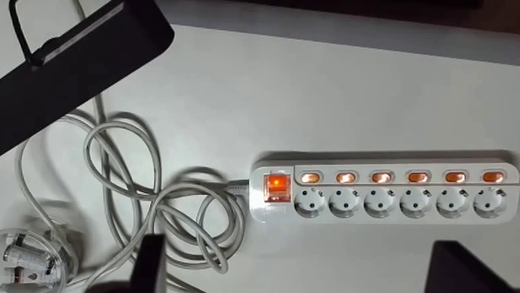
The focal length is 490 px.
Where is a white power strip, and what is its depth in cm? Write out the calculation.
Pixel: (441, 191)
Edges: (249, 191), (519, 191)
Span in pixels = 519 − 249 = 270 px
Real span ≈ 31.5 cm
Depth = focal length × real span ÷ span in pixels = 490 × 31.5 ÷ 270 = 57.2 cm
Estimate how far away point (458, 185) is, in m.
0.58
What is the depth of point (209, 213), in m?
0.66
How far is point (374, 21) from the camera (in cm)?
59.9
